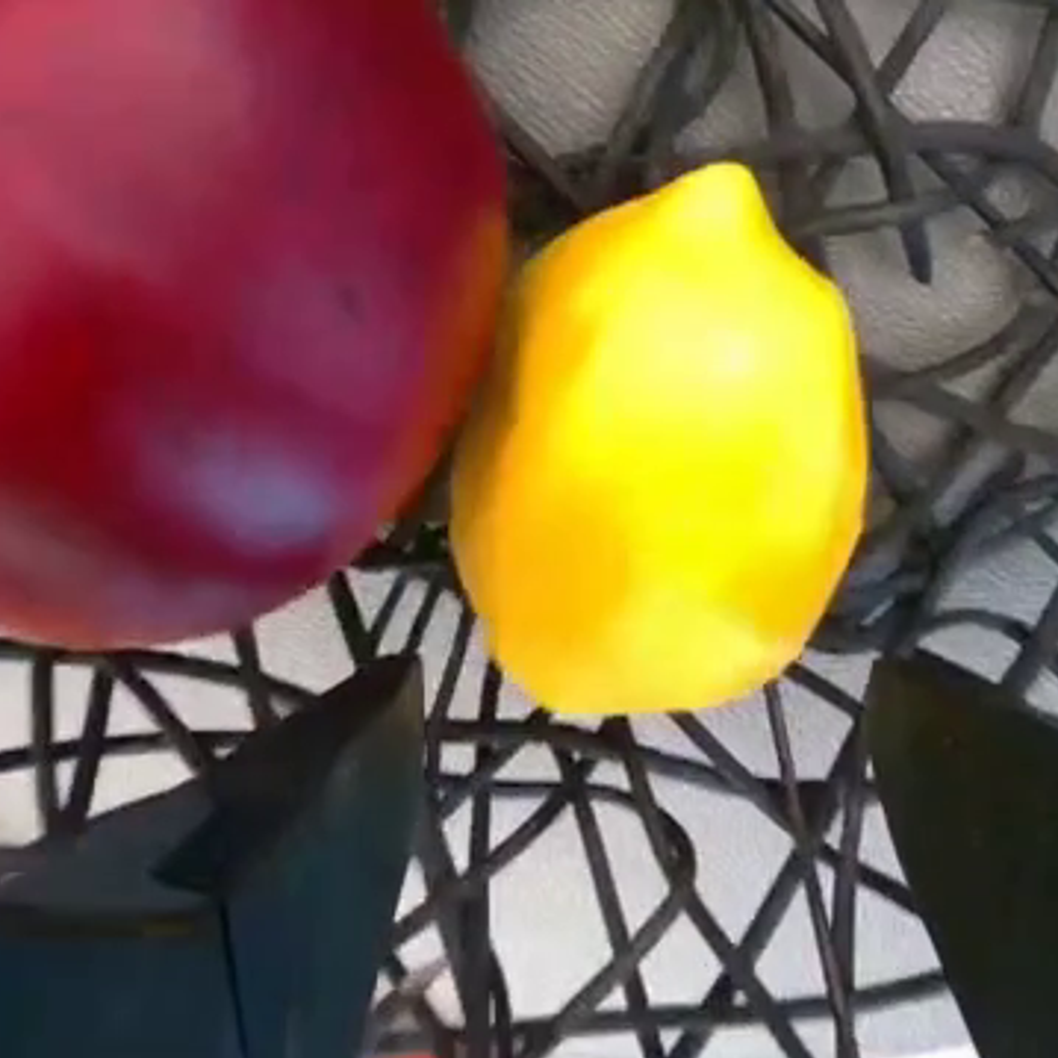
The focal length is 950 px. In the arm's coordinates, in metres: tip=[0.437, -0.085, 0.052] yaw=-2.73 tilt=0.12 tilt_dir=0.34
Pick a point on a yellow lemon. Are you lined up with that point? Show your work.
Yellow lemon: pixel (652, 443)
Going straight down, the gripper lands at: (659, 662)
Error right in the image ≈ -0.001 m
Error up in the image ≈ 0.028 m
Image right, in the arm's axes = (cos(yaw), sin(yaw)) = (cos(-2.73), sin(-2.73)) = (-0.916, -0.400)
Image up, in the arm's axes = (-sin(yaw), cos(yaw)) = (0.400, -0.916)
Move = error right * image right + error up * image up = -0.001 * (-0.916, -0.400) + 0.028 * (0.400, -0.916) = (0.012, -0.025) m
Goal = tip + move = (0.437, -0.085) + (0.012, -0.025) = (0.449, -0.110) m
Length of the move = sqrt(0.012^2 + (-0.025)^2) = 0.028 m
Lined up (within 0.02 m)? 0.028 >= 0.02, so no
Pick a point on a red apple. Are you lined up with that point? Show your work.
Red apple: pixel (66, 296)
Going straight down, the gripper lands at: (659, 662)
Error right in the image ≈ -0.045 m
Error up in the image ≈ 0.047 m
Image right, in the arm's axes = (cos(yaw), sin(yaw)) = (cos(-2.73), sin(-2.73)) = (-0.916, -0.400)
Image up, in the arm's axes = (-sin(yaw), cos(yaw)) = (0.400, -0.916)
Move = error right * image right + error up * image up = -0.045 * (-0.916, -0.400) + 0.047 * (0.400, -0.916) = (0.060, -0.025) m
Goal = tip + move = (0.437, -0.085) + (0.060, -0.025) = (0.497, -0.110) m
Length of the move = sqrt(0.060^2 + (-0.025)^2) = 0.065 m
Lined up (within 0.02 m)? 0.065 >= 0.02, so no
